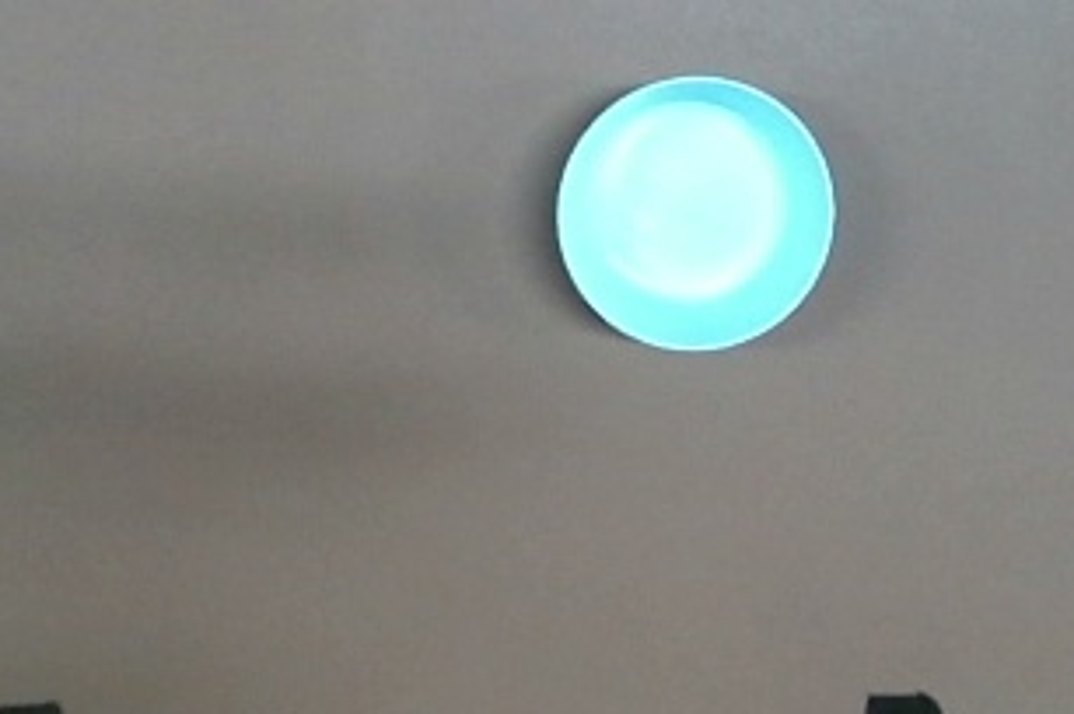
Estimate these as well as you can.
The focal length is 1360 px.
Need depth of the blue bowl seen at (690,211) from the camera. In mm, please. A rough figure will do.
618 millimetres
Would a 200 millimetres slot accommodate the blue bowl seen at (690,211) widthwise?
yes
